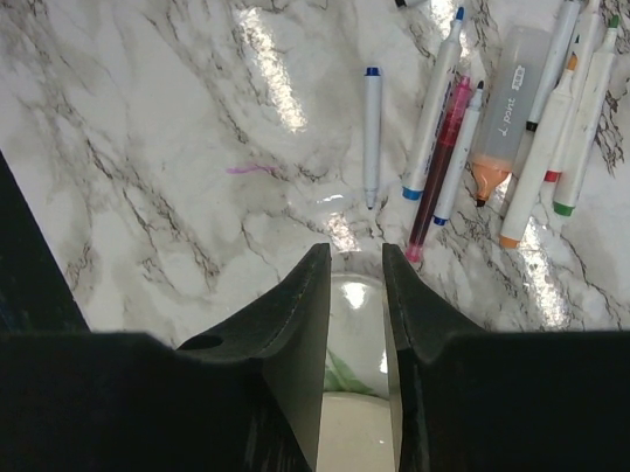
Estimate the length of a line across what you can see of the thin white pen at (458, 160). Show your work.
Real size ≈ 8.7 cm
Opposite edges: (438, 225), (483, 83)
Apparent size = √((483 − 438)² + (225 − 83)²) = 149 px
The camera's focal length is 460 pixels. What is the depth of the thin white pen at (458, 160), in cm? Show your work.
Distance from the camera = focal length × real size / apparent size = 460 × 8.7 / 149 = 26.9 cm
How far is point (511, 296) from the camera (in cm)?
29.0
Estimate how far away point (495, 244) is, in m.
0.284
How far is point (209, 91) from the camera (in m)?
0.288
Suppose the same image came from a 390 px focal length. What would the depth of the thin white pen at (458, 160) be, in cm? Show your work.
Distance from the camera = focal length × real size / apparent size = 390 × 8.7 / 149 = 22.8 cm
